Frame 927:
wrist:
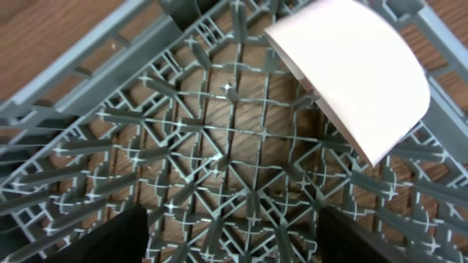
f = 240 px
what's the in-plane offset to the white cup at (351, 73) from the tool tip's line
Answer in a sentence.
The horizontal and vertical correction to target the white cup at (351, 73) is 62 mm to the right and 47 mm up.
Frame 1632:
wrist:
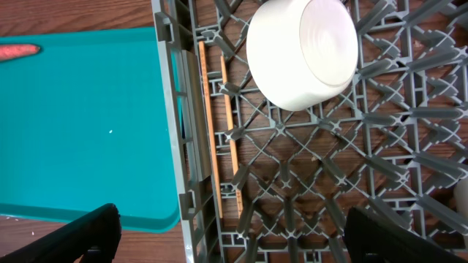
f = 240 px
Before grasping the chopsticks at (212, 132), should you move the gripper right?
No
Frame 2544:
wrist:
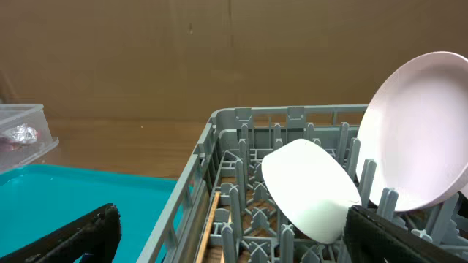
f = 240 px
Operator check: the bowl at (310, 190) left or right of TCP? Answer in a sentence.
In this image, the bowl at (310, 190) sits on the gripper's right.
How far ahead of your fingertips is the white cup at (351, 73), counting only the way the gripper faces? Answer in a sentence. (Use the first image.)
The fingertips would draw level with the white cup at (351, 73) after a forward move of 53 mm.
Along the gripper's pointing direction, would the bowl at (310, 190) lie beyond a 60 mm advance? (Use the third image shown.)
Yes
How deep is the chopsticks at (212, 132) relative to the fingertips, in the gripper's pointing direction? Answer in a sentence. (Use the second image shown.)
The approach depth from the fingertips to the chopsticks at (212, 132) is about 220 mm.
